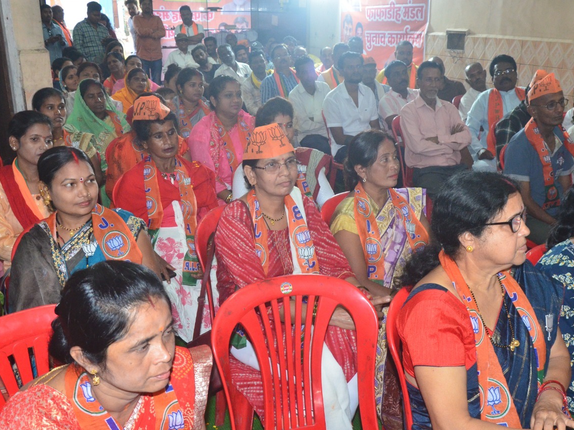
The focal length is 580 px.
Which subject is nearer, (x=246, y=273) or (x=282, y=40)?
(x=246, y=273)

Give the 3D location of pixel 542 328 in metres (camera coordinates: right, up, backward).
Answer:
(0.82, -0.36, -1.83)

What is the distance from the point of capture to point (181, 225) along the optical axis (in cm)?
365

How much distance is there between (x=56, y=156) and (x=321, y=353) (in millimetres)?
1369

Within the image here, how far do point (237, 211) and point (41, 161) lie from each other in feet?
2.79

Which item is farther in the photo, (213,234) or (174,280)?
(174,280)

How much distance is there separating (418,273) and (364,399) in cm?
47

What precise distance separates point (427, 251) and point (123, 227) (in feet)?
4.52

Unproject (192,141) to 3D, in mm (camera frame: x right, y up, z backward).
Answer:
(-736, 569, -4578)

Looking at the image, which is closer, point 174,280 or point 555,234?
point 555,234

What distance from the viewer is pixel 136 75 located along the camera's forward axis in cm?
635

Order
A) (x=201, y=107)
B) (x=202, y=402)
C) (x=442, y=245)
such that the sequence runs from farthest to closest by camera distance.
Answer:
(x=201, y=107) → (x=442, y=245) → (x=202, y=402)

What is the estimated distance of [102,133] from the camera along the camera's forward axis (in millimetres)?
5329

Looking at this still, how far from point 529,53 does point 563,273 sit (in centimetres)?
588

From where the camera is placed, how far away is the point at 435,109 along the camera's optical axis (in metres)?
5.10

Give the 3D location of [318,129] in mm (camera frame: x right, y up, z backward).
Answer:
(344, 928, -6378)

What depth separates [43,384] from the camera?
4.36 feet

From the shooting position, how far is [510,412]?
1.68m

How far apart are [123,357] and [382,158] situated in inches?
74.3

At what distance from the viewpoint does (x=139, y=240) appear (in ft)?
8.76

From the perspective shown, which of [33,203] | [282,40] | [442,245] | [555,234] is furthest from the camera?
[282,40]

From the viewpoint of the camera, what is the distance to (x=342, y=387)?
89.3 inches

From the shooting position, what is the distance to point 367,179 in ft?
9.71
